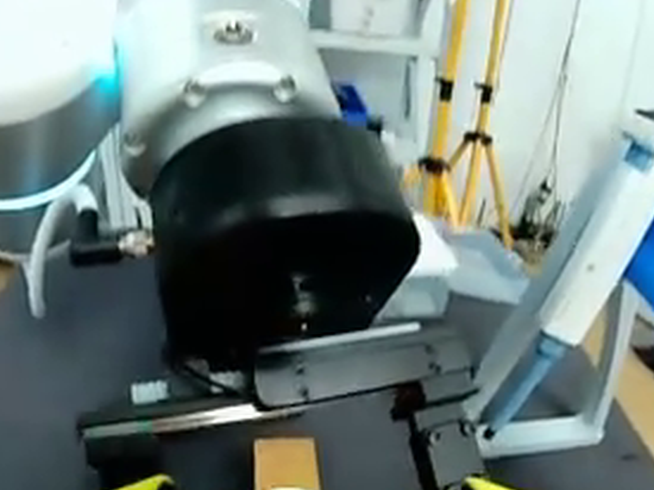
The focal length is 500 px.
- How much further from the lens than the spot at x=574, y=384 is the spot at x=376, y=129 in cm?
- 141 cm
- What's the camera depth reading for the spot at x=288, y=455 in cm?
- 27 cm
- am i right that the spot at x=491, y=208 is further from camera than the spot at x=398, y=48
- Yep
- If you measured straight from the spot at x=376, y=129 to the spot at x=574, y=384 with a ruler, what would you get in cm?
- 153 cm
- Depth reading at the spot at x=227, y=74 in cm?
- 17 cm
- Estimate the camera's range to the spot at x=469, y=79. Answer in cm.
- 220 cm
